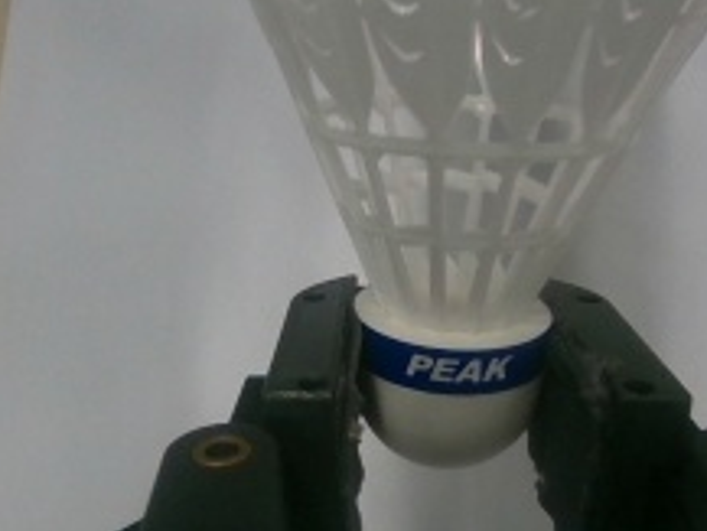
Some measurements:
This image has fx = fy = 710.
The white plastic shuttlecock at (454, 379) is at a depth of 8.1 centimetres.
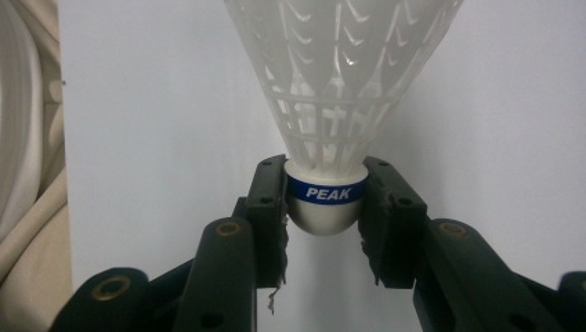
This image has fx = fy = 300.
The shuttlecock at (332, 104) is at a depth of 5.9 centimetres.
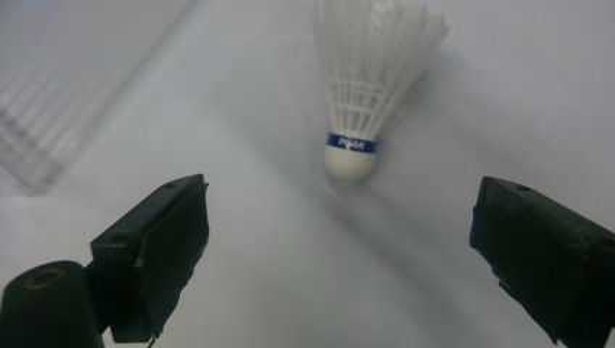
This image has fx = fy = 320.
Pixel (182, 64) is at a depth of 18.5 centimetres.
